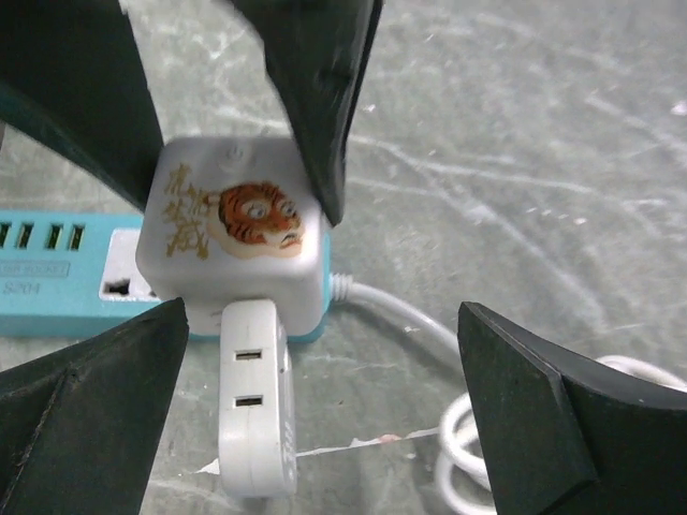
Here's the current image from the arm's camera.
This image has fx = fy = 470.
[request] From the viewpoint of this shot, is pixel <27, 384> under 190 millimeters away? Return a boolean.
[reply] True
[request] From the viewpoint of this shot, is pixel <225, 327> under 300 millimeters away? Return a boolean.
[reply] True
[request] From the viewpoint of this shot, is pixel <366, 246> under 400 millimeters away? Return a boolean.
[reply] True
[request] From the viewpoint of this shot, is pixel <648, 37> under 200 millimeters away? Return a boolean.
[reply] False
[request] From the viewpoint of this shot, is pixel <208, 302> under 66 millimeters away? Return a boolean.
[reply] False
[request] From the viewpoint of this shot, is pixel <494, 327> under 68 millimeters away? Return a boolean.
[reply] False
